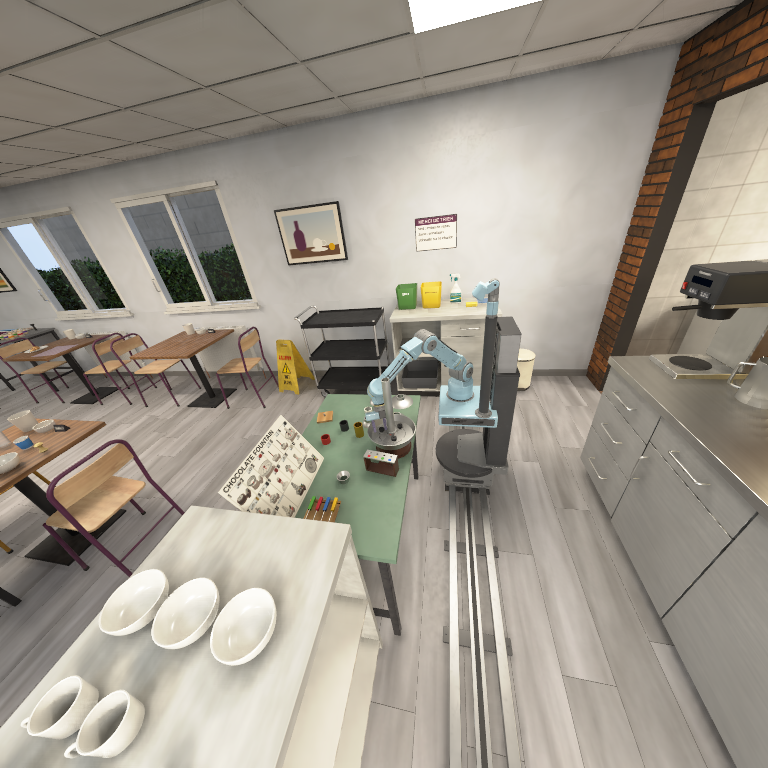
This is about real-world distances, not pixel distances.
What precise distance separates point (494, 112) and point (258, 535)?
9.923ft

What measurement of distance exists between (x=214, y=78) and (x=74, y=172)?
8.966ft

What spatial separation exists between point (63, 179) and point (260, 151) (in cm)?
231.9

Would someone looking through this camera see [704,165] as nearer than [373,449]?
No

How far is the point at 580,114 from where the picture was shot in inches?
80.16

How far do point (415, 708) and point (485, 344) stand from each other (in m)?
1.549

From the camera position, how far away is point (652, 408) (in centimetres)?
127.4

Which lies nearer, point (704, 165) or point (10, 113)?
point (10, 113)

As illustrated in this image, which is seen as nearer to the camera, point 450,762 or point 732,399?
point 450,762

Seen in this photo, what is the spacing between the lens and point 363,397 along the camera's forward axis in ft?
5.980

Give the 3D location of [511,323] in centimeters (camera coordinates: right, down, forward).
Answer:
(66.8, -31.7, 149.1)

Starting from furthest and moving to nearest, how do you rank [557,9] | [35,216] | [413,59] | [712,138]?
[35,216]
[712,138]
[413,59]
[557,9]

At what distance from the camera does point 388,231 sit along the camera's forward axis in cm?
266.4

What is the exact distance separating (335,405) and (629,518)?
65.60 inches

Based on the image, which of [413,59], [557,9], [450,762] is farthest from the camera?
[413,59]

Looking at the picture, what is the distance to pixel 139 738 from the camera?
0.540 meters

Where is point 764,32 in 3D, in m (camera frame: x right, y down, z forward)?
(1.769, -1.634, 1.323)

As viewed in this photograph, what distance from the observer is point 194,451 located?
2.671m

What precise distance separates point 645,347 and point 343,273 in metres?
3.072

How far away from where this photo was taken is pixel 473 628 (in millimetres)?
1319

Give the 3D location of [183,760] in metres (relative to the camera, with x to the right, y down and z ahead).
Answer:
(-0.360, 0.677, 0.511)

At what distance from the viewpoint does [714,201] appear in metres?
2.140

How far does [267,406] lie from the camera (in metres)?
3.202
